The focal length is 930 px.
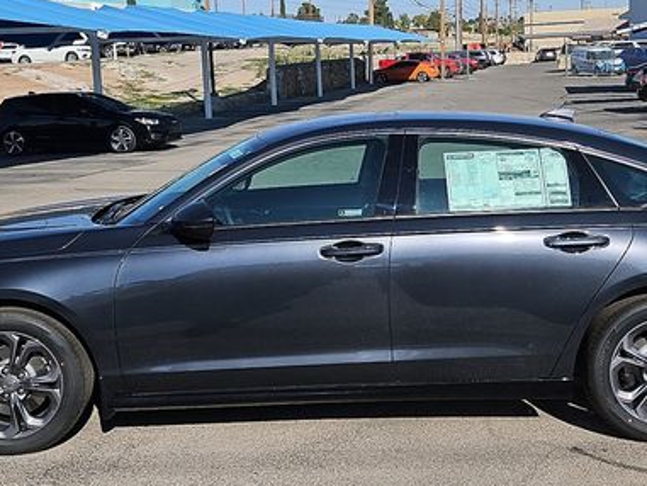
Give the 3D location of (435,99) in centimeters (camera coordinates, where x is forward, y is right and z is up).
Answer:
(3739, 454, 581)

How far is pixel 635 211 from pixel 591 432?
1091mm

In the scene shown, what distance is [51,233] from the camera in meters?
4.50

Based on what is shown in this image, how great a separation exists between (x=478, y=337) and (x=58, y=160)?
57.2ft

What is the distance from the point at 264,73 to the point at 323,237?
184 ft

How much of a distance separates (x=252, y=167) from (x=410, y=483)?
5.27 ft

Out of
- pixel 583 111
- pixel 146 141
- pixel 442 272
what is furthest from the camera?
pixel 583 111

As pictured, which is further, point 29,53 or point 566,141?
point 29,53

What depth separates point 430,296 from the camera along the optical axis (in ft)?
14.0

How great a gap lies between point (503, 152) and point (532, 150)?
0.14 meters

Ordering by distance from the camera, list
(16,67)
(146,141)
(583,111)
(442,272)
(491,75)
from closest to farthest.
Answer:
(442,272) < (146,141) < (583,111) < (16,67) < (491,75)

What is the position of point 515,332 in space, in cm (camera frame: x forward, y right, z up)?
(431, 89, -41)

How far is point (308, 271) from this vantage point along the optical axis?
4.25 metres

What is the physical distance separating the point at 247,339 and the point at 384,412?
0.97m

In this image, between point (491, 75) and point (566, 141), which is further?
point (491, 75)

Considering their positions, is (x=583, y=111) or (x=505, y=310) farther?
(x=583, y=111)

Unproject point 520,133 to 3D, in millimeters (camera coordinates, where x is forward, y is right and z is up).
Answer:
(4489, 959, 532)

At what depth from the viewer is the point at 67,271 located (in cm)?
430

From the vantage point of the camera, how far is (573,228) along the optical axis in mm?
4285

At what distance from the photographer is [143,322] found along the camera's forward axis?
428 cm

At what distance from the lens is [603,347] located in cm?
431

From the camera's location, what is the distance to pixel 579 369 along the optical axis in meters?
4.44

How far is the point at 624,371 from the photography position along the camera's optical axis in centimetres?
437
